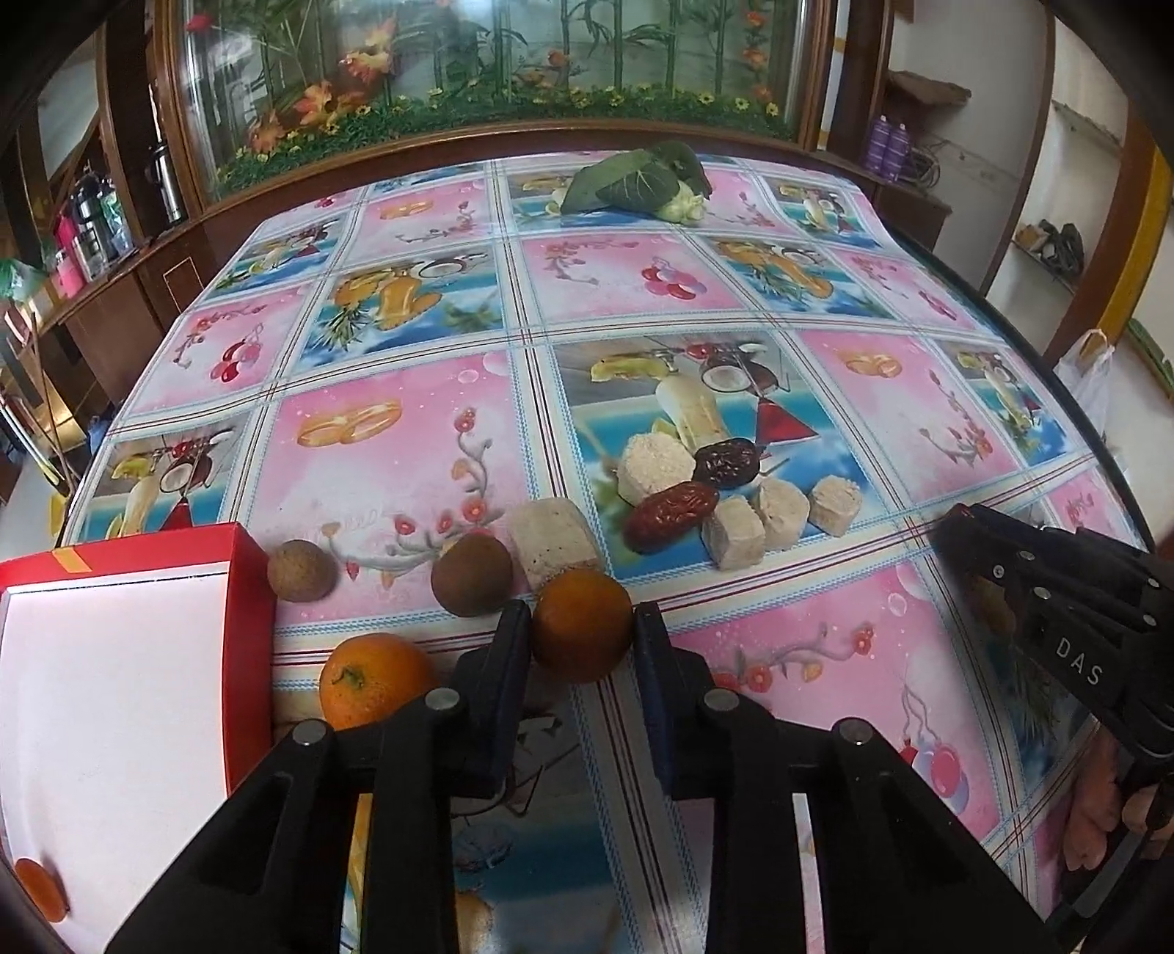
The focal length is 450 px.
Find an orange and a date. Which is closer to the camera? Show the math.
Orange: at (373, 674), depth ≈ 9.7 cm
Date: at (666, 514), depth ≈ 14.0 cm
Depths: 9.7 < 14.0
Closer: orange
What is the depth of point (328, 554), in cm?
14.8
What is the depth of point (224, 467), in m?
0.171
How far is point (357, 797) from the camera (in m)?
0.064
